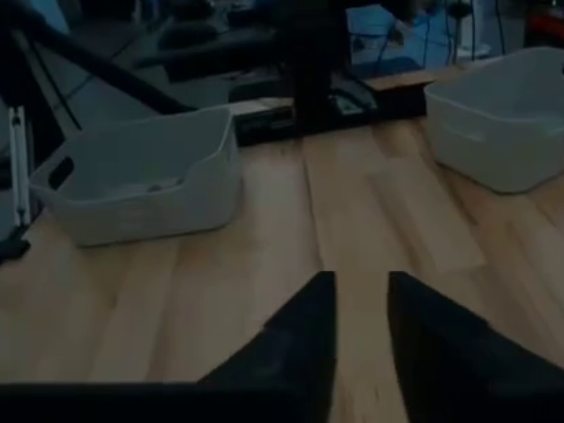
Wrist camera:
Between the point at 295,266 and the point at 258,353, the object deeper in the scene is the point at 295,266.
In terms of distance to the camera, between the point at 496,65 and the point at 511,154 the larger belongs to the point at 496,65.
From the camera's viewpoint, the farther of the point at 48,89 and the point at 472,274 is the point at 48,89.
